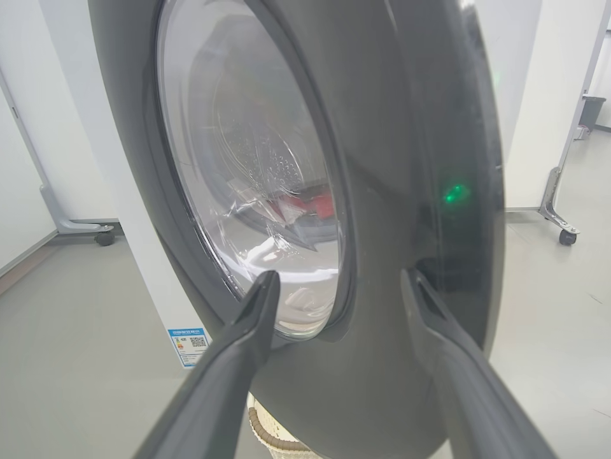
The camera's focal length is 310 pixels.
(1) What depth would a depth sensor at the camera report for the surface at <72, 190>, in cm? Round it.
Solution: 99 centimeters
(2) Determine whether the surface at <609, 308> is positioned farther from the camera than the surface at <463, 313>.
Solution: Yes
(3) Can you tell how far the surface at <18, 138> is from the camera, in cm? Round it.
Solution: 89 centimeters
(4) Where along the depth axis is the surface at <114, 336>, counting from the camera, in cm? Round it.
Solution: 68 centimeters
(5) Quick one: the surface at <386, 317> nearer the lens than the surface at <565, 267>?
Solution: Yes
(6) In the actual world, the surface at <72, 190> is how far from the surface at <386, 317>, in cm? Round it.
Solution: 114 centimeters
